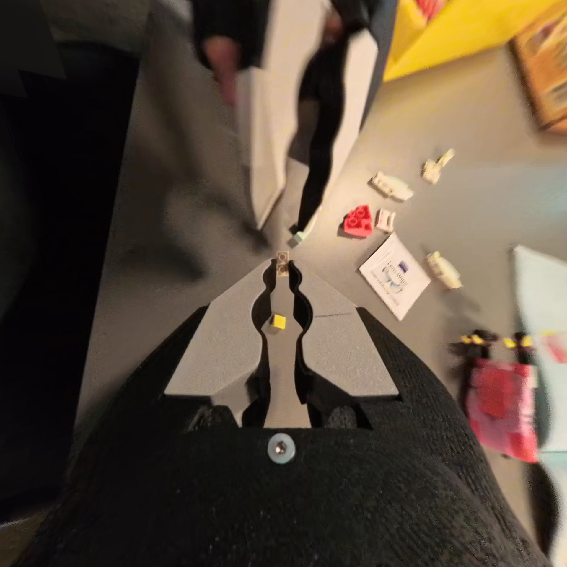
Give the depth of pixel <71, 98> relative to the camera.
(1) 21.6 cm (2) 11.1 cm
1
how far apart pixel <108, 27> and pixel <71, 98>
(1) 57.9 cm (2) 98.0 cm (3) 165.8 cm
2
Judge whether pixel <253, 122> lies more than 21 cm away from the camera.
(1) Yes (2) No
2
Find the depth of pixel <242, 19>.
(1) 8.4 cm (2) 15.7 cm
1
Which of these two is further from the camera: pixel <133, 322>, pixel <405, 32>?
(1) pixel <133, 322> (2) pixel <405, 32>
2
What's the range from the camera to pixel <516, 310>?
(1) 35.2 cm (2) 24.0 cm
2
